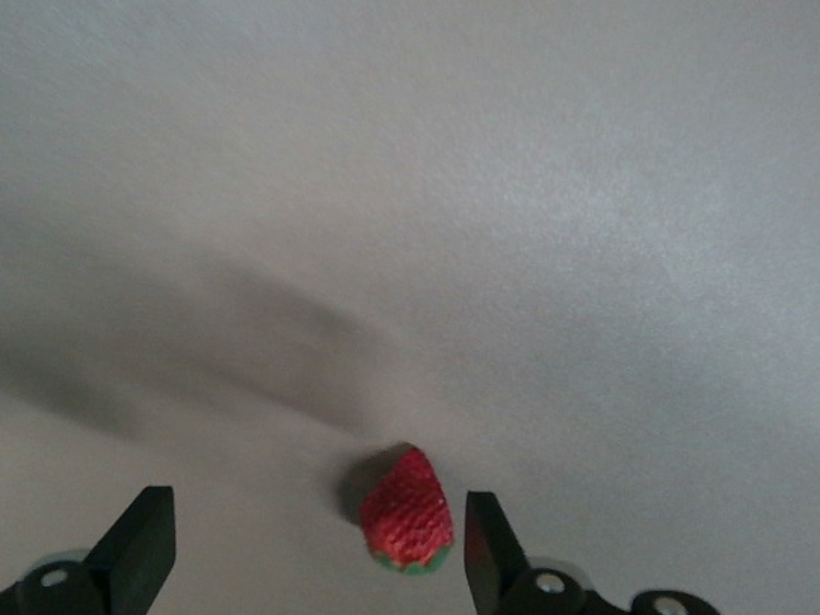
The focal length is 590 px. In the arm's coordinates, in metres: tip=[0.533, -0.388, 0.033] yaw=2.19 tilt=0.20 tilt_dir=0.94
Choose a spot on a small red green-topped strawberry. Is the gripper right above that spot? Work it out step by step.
Small red green-topped strawberry: at (406, 514)
Where the gripper would land: (319, 461)
Error right in the picture ≈ 0.027 m
Error up in the picture ≈ -0.010 m
Picture right, in the arm's axes = (cos(yaw), sin(yaw)) = (cos(2.19), sin(2.19)) = (-0.580, 0.814)
Picture up, in the arm's axes = (-sin(yaw), cos(yaw)) = (-0.814, -0.580)
Move = error right × picture right + error up × picture up = 0.027 × (-0.580, 0.814) + (-0.010) × (-0.814, -0.580) = (-0.008, 0.028) m
Target = tip + move = (0.533, -0.388) + (-0.008, 0.028) = (0.525, -0.360) m
Length of the move = √((-0.008)² + 0.028²) = 0.029 m
Lined up (within 0.02 m)? 0.029 ≥ 0.02, so no
